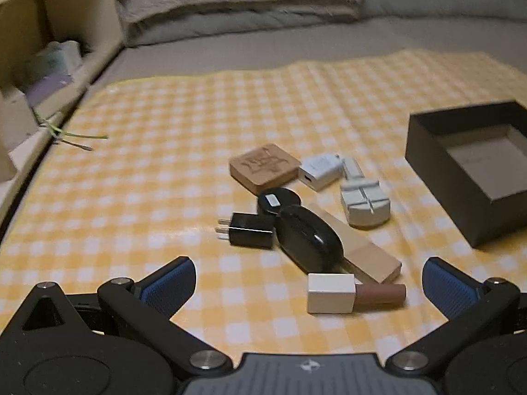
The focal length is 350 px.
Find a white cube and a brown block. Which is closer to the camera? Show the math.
White cube: pixel (331, 293), depth ~ 26.5 cm
Brown block: pixel (267, 166), depth ~ 42.7 cm
Compare the depths: 26.5 < 42.7
Closer to the camera: white cube
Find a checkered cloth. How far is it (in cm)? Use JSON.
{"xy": [144, 200], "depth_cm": 38.9}
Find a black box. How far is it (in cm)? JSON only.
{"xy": [497, 168], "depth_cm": 42.6}
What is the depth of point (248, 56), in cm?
78.4
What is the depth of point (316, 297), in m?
0.27
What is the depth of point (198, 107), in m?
0.58
